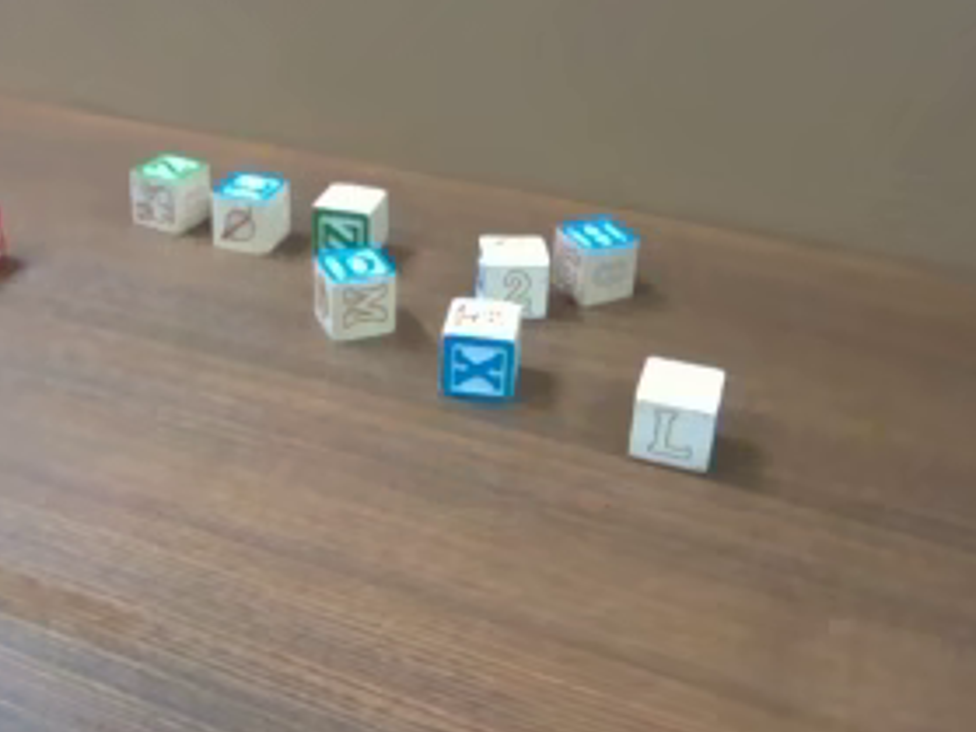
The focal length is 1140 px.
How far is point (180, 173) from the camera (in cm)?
58.5
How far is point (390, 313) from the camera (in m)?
0.503
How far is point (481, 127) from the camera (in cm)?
66.1
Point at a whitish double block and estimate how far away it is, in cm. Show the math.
Pixel: (358, 278)
Endpoints: (356, 250), (356, 337)
Apparent size = 337 - 250 = 87 px
Physical size ~ 3.9 cm
Distance from the camera = focal length * physical size / apparent size = 1140 * 3.9 / 87 = 51.1 cm
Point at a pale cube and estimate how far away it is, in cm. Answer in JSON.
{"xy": [512, 257], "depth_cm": 52.3}
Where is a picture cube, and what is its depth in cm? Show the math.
Pixel: (676, 397)
Endpoints: (668, 463), (684, 366)
Apparent size = sqrt((684 - 668)**2 + (463 - 366)**2) = 98 px
Physical size ~ 3.7 cm
Distance from the camera = focal length * physical size / apparent size = 1140 * 3.7 / 98 = 43.0 cm
